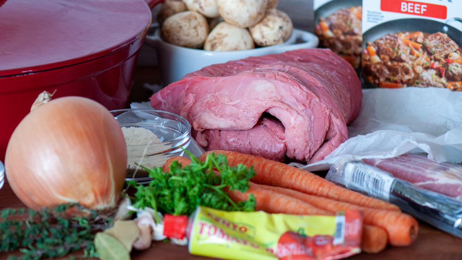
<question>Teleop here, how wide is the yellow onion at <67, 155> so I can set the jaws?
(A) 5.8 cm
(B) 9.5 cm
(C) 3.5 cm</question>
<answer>(B) 9.5 cm</answer>
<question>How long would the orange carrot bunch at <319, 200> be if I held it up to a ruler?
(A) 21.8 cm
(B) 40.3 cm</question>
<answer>(A) 21.8 cm</answer>
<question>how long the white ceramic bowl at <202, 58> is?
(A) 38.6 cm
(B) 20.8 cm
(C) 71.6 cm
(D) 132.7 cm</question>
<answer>(B) 20.8 cm</answer>
